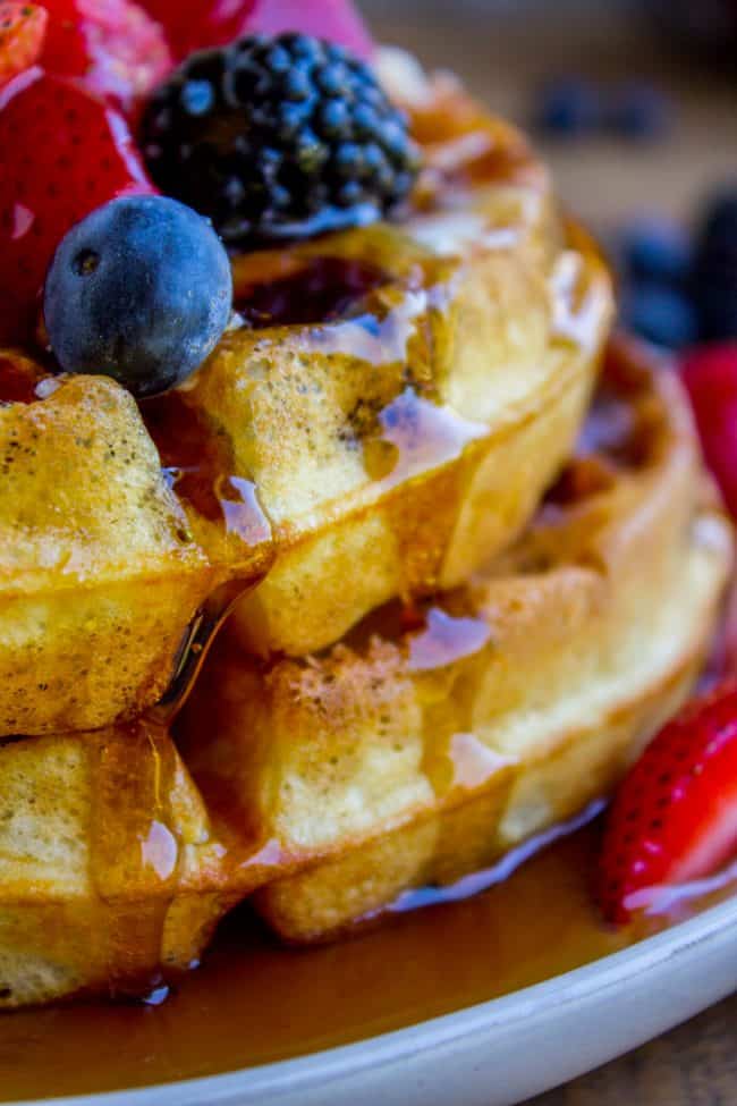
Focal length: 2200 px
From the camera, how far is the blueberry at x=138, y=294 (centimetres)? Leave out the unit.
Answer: 17.3
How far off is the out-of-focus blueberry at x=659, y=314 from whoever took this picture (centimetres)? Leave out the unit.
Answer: 35.9
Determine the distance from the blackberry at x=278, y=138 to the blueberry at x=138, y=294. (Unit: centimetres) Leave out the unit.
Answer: 2.6
